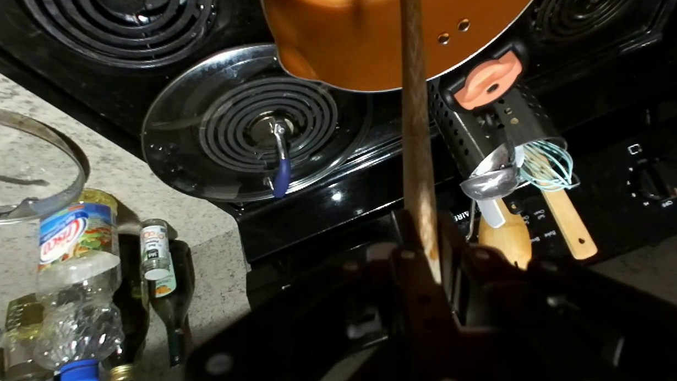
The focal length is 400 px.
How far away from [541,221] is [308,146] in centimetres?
35.5

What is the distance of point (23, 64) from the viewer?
1.271 ft

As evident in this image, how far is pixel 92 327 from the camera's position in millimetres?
529

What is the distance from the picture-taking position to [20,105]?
1.542ft

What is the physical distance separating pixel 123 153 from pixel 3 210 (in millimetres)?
188

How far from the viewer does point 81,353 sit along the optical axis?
1.692 ft

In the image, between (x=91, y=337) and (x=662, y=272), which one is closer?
(x=91, y=337)

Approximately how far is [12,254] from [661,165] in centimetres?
101.6

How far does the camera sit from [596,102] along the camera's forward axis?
0.62 meters

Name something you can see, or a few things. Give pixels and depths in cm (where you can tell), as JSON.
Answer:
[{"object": "handle", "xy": [415, 120]}, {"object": "pot", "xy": [343, 66], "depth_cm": 35.5}]

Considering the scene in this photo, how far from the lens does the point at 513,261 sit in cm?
46.6

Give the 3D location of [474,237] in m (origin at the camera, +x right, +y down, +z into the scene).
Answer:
(0.172, 0.059, 0.509)

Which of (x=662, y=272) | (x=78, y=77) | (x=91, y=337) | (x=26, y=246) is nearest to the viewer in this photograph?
(x=78, y=77)

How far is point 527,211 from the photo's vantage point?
58.1 centimetres

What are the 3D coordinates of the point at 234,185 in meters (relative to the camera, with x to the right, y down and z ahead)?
(-0.161, -0.008, 0.631)

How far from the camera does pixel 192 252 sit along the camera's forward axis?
0.87 metres

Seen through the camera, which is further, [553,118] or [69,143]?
[553,118]

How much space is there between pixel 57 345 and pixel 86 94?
32.1cm
